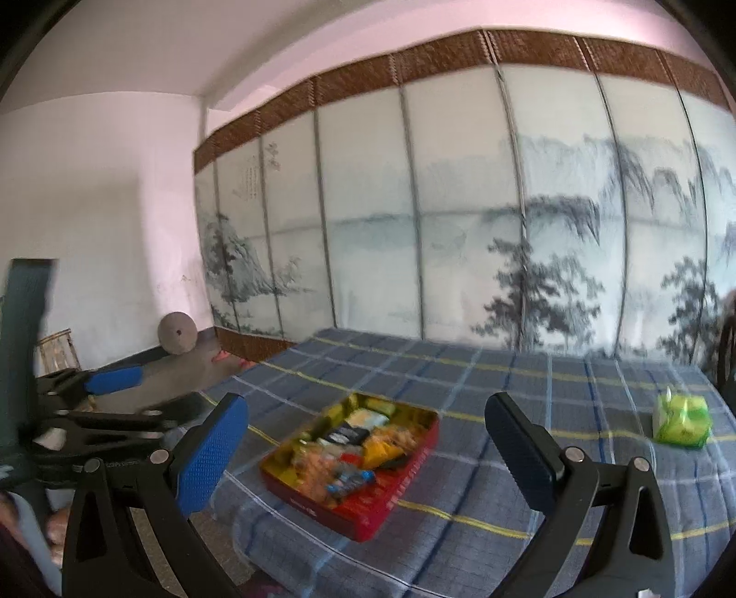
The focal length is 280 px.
camera to the spot at pixel x=307, y=527 distance pls
A) 39.7 cm
B) 27.2 cm
B) 27.2 cm

Is the spot at pixel x=398, y=122 out past 210 cm from the camera?
A) Yes
B) No
B) No

Tell me the distance from the viewpoint to the spot at pixel x=334, y=530.
A) 26.7 cm
B) 40.2 cm
A) 26.7 cm

If I'm looking through this camera, how far away is the spot at pixel x=188, y=134?
A) 1470.3 cm
B) 800.0 cm
C) 236.8 cm
D) 435.3 cm
C) 236.8 cm

When you look at this picture and think about how far things are from the camera, which would you say is nearer, the spot at pixel x=231, y=440 or the spot at pixel x=171, y=318?
A) the spot at pixel x=231, y=440
B) the spot at pixel x=171, y=318
A) the spot at pixel x=231, y=440

